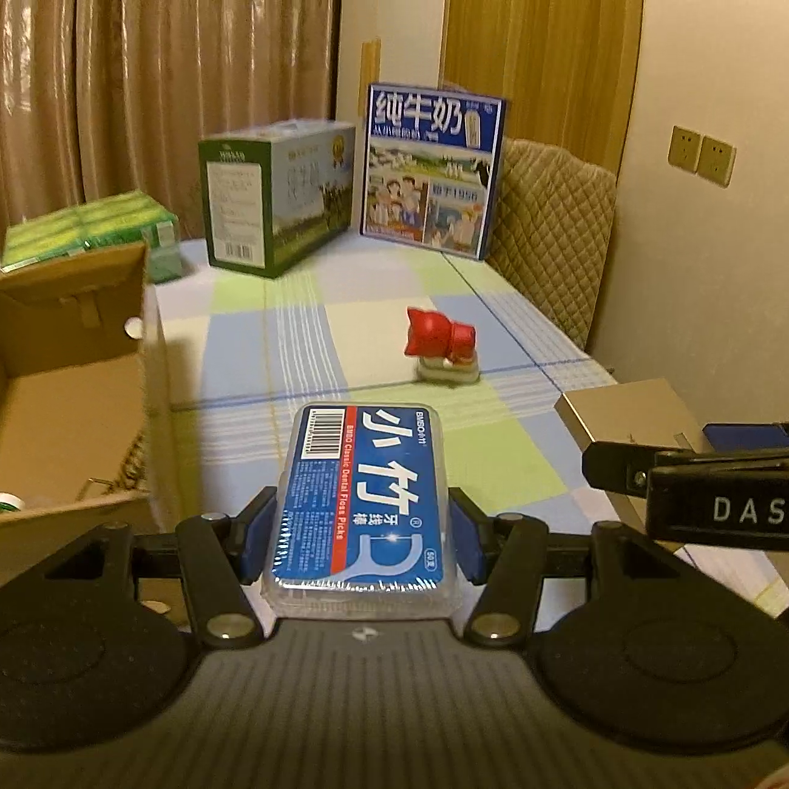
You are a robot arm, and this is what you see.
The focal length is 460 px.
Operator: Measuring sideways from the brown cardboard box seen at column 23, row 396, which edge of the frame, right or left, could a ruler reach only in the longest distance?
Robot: right
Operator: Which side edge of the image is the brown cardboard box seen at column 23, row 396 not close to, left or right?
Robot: right
